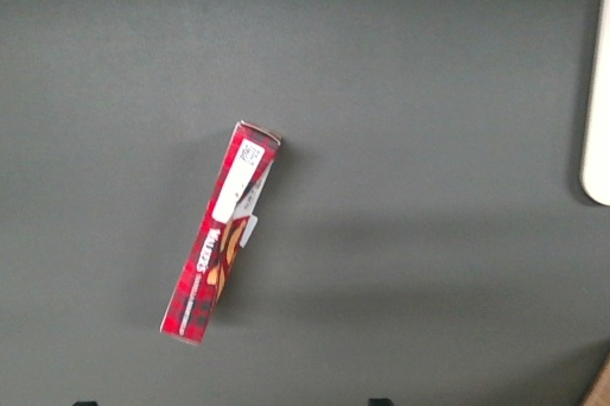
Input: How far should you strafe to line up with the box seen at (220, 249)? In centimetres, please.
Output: 2.6 centimetres to the left
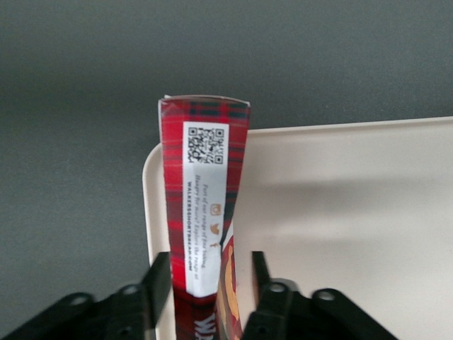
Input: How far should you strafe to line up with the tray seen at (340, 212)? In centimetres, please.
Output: 11.1 centimetres to the right
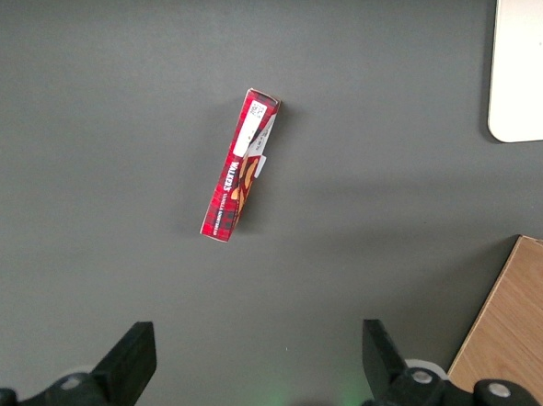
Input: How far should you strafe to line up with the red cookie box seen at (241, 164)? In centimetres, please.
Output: 4.0 centimetres to the left
